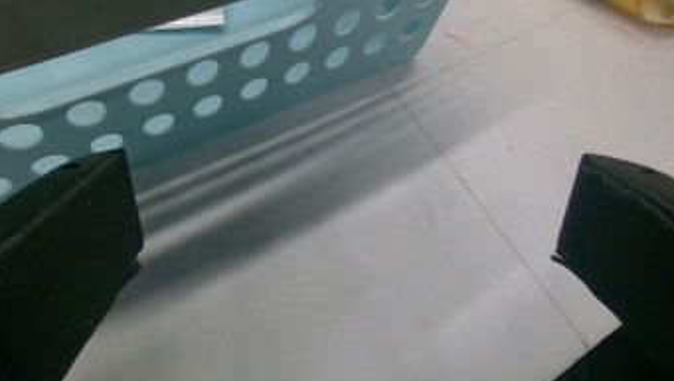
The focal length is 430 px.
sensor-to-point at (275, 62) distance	12.4 cm
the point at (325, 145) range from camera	15.2 cm
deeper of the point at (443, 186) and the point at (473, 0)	the point at (473, 0)
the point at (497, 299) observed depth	13.7 cm
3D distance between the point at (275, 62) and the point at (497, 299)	10.0 cm
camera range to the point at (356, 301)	13.0 cm
